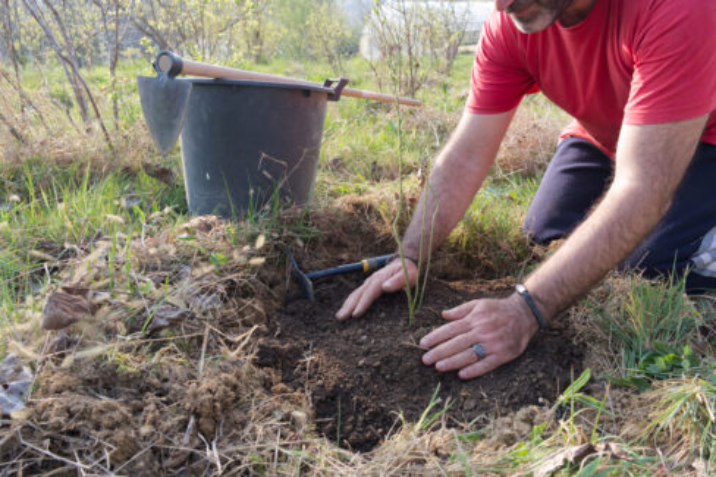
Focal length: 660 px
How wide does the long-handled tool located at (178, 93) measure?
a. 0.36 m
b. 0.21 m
b
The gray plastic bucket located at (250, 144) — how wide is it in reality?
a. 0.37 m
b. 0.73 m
a
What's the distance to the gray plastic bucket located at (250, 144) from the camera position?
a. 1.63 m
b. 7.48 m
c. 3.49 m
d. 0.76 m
a
